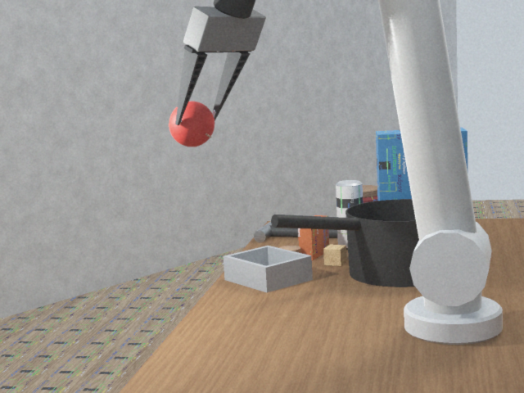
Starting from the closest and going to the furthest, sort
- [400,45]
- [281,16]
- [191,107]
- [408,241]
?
[400,45] < [191,107] < [408,241] < [281,16]

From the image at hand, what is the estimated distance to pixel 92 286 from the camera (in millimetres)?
4472

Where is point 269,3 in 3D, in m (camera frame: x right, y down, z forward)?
(0.044, -1.096, 5.206)

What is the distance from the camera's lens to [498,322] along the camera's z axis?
128.6 cm

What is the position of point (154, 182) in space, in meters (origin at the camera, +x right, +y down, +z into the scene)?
(-0.552, -0.069, 4.699)

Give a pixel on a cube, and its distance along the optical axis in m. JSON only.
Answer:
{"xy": [335, 255], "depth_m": 1.712}

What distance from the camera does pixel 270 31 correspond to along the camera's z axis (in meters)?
5.23

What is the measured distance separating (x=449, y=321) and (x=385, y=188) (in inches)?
21.32

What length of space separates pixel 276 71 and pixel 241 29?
13.148 ft

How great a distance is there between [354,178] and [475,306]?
182.64 inches

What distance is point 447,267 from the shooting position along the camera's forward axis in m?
1.26

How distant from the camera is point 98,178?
4.44 m

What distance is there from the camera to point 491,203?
607.7 centimetres

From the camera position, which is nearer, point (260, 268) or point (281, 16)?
point (260, 268)

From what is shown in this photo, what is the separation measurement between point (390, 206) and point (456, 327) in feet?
1.62

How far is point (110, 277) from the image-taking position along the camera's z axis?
4.55m

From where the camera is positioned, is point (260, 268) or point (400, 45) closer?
point (400, 45)

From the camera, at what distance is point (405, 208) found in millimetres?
1726
